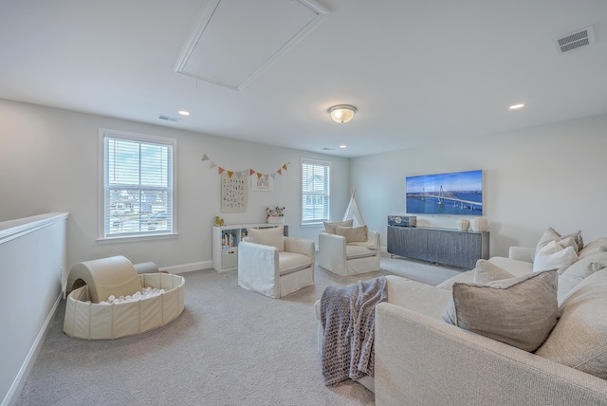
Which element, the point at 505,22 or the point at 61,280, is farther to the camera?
the point at 61,280

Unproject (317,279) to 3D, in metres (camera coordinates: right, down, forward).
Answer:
(0.21, 1.14, 3.82)

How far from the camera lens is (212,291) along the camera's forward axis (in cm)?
327

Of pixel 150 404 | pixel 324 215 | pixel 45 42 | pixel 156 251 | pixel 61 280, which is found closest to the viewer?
pixel 150 404

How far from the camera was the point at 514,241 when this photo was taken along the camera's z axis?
4.13 metres

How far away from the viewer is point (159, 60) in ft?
7.06

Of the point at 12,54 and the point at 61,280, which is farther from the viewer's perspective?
the point at 61,280

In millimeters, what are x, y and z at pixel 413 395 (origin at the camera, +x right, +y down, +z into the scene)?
(521, 913, 1215)

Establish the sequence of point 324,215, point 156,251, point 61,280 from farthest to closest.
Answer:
point 324,215
point 156,251
point 61,280

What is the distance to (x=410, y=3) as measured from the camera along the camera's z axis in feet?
5.02

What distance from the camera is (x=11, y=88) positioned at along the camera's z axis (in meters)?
2.66

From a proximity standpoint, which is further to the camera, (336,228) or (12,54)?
(336,228)

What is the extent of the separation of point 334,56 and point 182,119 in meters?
2.55

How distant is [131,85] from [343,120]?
2.32 metres

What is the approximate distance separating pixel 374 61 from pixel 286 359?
2.47 m

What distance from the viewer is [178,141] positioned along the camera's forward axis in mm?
4133

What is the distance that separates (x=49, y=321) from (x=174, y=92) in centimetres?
253

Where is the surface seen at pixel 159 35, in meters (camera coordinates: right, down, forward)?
(-1.04, -1.21, 1.84)

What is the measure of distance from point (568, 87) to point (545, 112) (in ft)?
2.75

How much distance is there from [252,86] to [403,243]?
4.04 meters

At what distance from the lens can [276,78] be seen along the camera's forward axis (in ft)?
7.97

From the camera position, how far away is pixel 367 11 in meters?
1.60

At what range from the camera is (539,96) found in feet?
9.27
